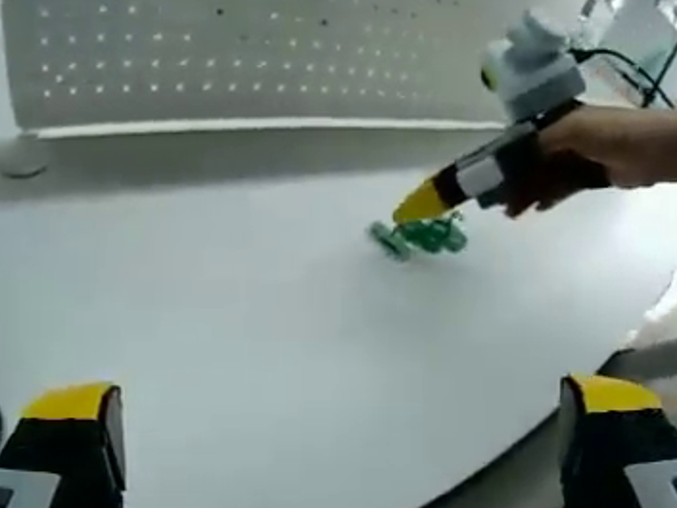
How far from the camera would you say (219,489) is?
19.5 centimetres

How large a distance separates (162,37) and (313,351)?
280mm

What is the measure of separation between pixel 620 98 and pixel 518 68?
1696 mm

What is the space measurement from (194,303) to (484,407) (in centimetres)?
22.3

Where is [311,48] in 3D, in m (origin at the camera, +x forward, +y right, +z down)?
(0.361, -0.027, -0.199)

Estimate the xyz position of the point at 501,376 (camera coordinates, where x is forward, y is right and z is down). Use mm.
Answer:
(304, 131, 103)

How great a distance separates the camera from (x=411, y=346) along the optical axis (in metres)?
0.299

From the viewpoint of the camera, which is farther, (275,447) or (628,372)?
(628,372)

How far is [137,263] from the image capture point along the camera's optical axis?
0.268 metres

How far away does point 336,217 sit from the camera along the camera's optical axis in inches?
14.27

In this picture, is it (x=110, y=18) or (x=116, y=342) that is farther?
(x=110, y=18)

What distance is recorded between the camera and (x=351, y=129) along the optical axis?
0.469 meters

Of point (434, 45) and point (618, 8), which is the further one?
point (618, 8)

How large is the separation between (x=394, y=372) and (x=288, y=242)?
13.2cm

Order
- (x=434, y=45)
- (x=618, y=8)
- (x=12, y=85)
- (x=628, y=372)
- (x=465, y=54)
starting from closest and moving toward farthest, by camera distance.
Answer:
(x=12, y=85), (x=628, y=372), (x=434, y=45), (x=465, y=54), (x=618, y=8)

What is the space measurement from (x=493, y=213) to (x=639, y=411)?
0.393m

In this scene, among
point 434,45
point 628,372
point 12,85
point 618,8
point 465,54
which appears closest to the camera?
point 12,85

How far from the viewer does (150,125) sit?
1.154 feet

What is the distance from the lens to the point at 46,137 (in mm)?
302

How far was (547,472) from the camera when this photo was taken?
0.906 ft

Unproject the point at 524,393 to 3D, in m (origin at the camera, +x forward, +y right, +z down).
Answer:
(0.297, 0.151, 0.119)

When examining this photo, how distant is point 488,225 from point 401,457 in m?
0.278

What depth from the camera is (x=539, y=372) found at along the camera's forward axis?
1.034ft
